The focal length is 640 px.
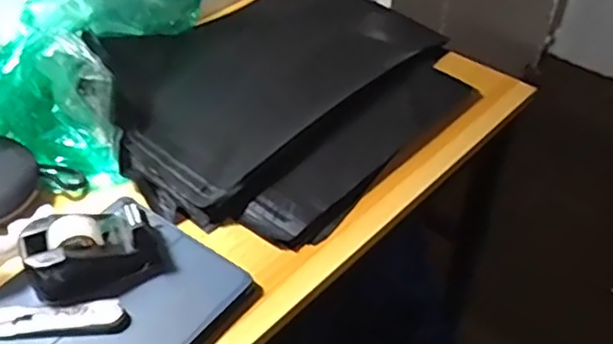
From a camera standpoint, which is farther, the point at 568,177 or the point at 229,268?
the point at 568,177

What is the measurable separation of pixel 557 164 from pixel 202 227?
4.358ft

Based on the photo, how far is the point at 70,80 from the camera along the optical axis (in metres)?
0.579

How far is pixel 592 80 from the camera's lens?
6.177 ft

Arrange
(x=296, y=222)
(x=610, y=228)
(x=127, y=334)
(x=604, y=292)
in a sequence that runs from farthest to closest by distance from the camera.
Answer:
(x=610, y=228)
(x=604, y=292)
(x=296, y=222)
(x=127, y=334)

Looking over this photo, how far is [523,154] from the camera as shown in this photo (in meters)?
1.724

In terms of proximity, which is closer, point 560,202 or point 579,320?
point 579,320

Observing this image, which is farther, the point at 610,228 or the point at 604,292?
the point at 610,228

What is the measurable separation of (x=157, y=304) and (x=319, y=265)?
0.139m

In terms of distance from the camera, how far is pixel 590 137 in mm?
1654

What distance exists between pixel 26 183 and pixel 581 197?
144.3cm

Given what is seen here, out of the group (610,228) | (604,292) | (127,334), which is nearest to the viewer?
(127,334)

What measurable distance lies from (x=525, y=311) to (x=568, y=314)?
0.296 ft

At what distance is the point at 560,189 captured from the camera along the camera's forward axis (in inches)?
65.56

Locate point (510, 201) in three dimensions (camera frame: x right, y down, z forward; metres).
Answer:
(0.546, 0.080, 1.721)

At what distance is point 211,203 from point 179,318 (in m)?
0.111

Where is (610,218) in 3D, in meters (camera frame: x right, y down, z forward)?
(0.764, 0.118, 1.623)

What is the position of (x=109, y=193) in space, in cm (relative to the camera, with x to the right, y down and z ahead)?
(-18.5, 2.1, 59.0)

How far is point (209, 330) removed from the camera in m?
0.494

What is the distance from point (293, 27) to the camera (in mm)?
847

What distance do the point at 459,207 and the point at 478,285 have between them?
19.91 inches

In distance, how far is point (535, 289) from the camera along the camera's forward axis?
1.382 metres

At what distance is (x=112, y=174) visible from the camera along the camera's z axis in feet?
1.963
